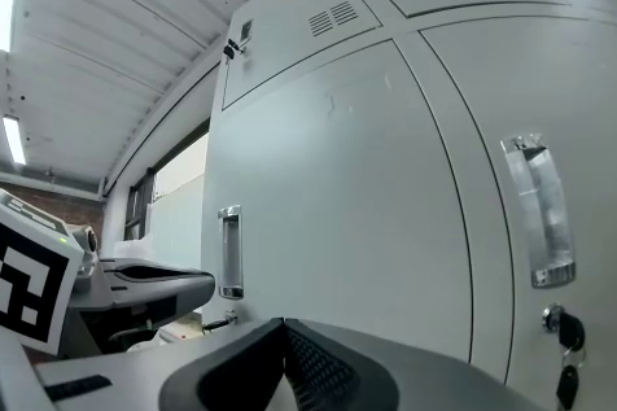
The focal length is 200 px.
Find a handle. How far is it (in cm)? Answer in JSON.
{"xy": [231, 289], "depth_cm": 21.7}
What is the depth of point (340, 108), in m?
0.172
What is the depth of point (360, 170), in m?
0.155
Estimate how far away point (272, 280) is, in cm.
19.0
